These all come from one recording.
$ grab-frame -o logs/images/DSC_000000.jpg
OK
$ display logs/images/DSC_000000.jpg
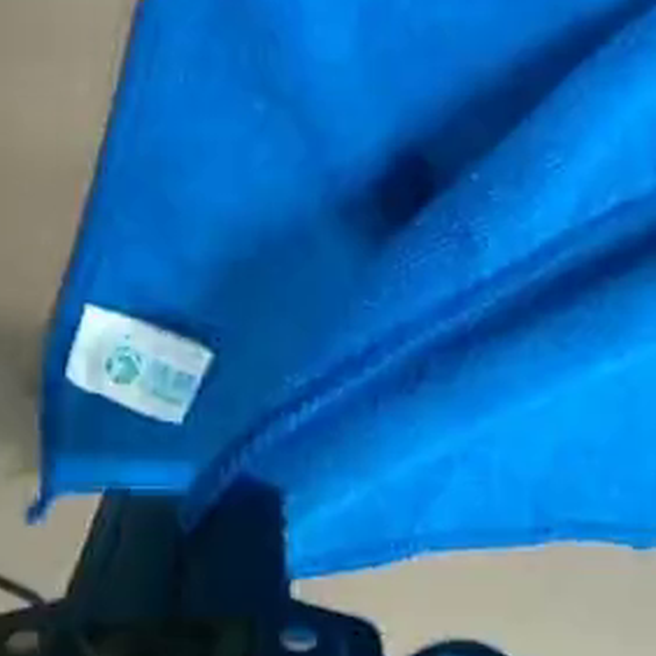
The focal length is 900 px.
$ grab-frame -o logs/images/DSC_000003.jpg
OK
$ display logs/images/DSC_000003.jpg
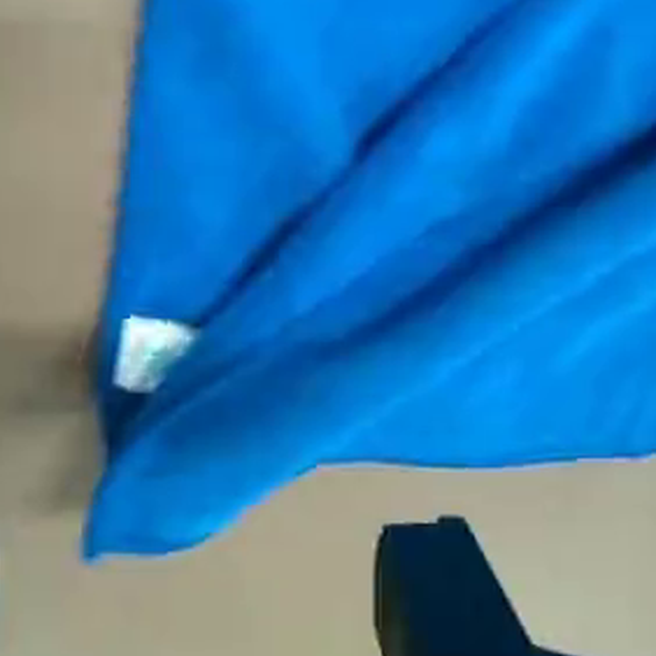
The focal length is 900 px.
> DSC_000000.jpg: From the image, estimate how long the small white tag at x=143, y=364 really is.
Approximately 3.6 cm.
